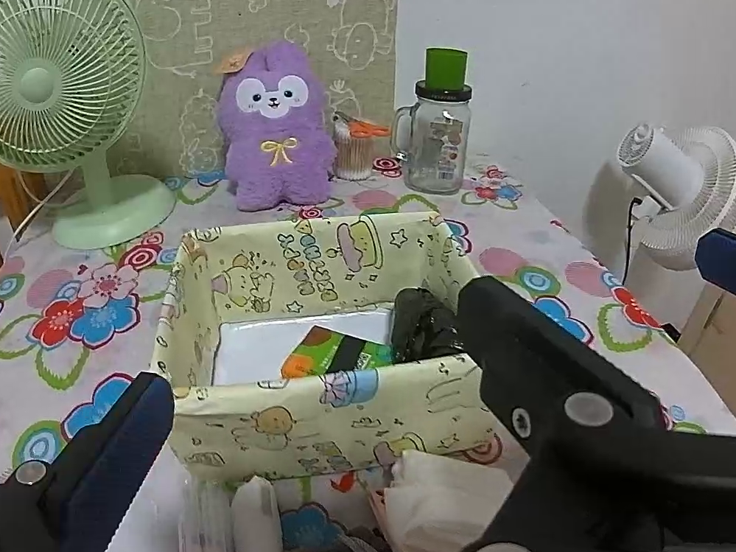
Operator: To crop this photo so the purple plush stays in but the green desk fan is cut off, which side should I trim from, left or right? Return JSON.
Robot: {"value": "left"}
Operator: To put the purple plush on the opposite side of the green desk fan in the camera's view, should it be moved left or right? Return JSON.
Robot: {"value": "left"}
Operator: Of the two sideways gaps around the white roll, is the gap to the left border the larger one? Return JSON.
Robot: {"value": "no"}
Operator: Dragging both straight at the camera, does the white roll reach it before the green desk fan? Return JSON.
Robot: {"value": "yes"}
